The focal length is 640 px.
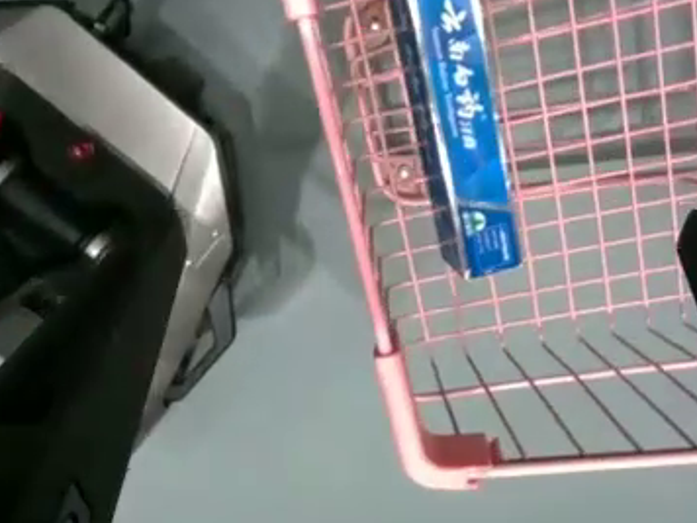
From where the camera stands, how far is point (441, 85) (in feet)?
1.233

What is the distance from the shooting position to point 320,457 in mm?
1250

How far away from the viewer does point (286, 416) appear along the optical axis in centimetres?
122.5

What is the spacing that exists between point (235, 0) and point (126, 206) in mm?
367

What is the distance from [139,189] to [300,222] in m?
0.312

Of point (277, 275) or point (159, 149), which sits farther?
point (277, 275)

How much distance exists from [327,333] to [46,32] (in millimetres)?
640

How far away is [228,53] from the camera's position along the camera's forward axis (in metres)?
1.007

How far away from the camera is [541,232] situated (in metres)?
1.015

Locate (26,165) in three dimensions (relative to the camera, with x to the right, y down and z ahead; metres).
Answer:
(-0.438, -0.130, 0.885)

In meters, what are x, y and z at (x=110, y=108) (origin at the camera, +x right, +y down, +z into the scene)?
(-0.303, -0.193, 0.824)

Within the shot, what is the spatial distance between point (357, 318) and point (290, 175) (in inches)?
10.87

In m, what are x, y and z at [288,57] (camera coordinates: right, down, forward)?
(-0.095, -0.315, 0.998)

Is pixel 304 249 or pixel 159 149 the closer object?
pixel 159 149

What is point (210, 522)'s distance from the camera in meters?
1.336

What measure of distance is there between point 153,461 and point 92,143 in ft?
2.349

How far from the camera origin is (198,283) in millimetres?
904

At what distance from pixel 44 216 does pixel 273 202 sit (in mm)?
345

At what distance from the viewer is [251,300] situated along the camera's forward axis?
3.760 ft

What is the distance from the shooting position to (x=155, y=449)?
1.276 m
